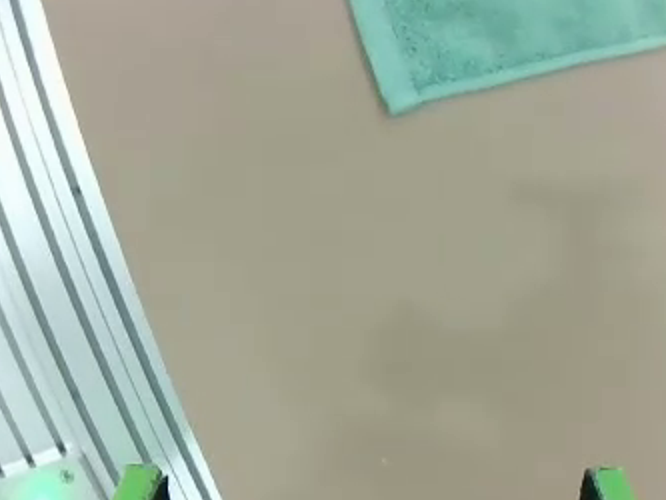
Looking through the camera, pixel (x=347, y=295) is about 15 in away.
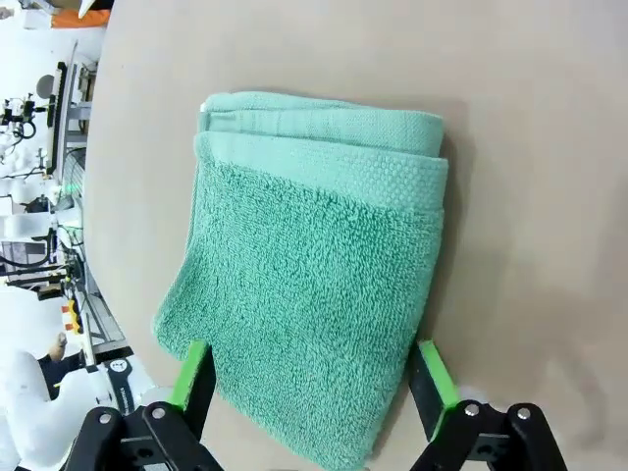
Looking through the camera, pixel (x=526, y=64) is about 4 in away.
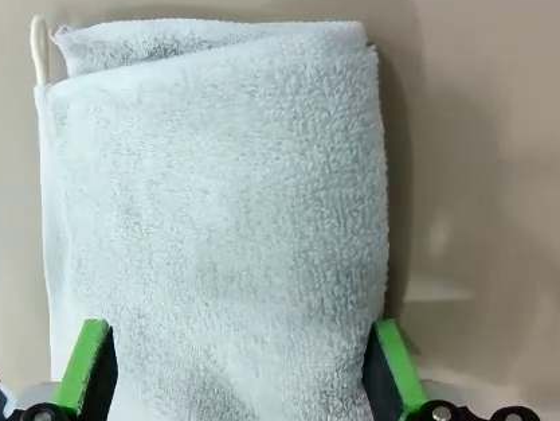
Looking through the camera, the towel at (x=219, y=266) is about 6 in away.
